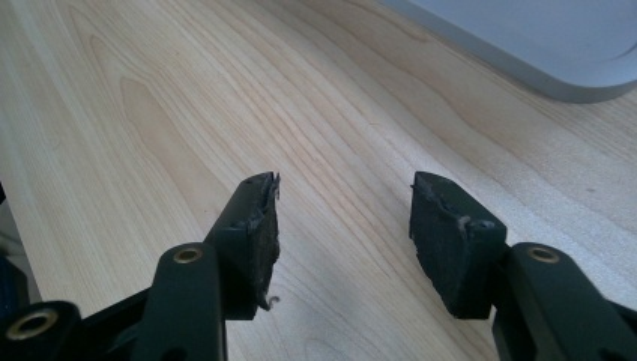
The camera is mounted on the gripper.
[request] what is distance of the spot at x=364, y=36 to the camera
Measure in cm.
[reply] 15.9 cm
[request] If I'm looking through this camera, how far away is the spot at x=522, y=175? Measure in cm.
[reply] 12.2 cm
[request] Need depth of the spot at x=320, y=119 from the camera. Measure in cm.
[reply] 15.8 cm
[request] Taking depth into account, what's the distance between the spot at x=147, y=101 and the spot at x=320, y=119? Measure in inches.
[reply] 4.7 in
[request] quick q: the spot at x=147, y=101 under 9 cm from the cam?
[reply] nope
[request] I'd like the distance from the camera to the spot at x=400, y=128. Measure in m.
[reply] 0.143 m
